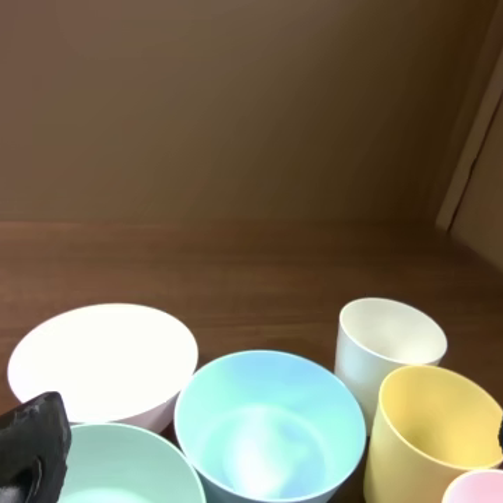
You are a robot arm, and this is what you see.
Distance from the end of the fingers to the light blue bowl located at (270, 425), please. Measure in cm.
Distance is 25.7 cm.

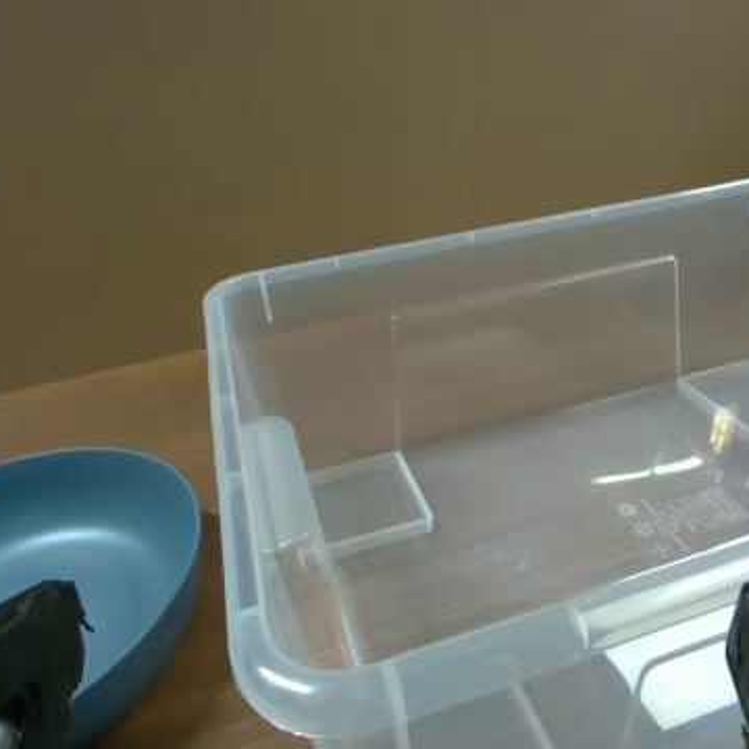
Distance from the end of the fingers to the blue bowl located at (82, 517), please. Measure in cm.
Distance is 35.3 cm.

